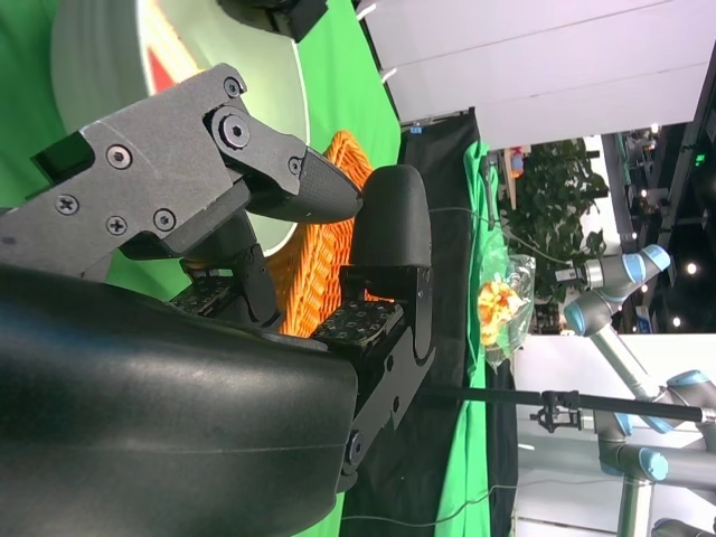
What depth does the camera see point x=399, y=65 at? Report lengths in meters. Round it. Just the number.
2.6

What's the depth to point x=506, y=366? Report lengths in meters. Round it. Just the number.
1.2

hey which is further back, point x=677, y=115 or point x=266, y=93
point x=677, y=115

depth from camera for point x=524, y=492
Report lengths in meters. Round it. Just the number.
1.7

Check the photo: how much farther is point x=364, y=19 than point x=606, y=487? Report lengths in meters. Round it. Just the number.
0.7

